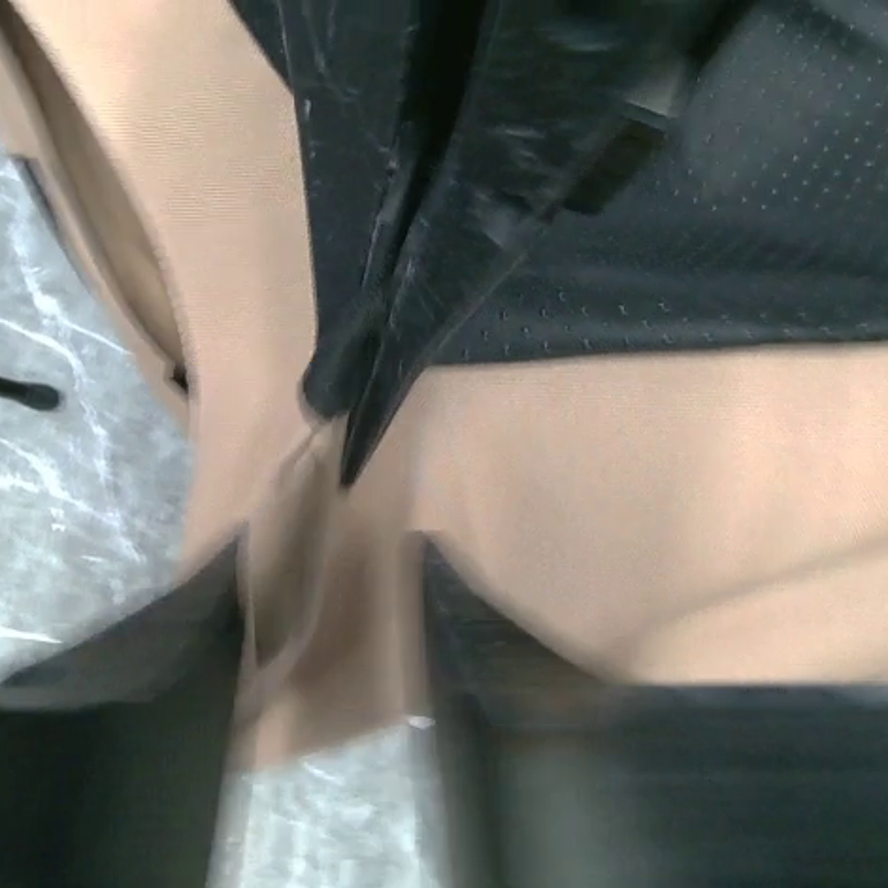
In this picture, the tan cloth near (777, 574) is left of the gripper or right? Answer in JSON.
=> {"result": "right"}
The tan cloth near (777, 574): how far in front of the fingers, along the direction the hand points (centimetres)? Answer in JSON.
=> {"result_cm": 1.6}
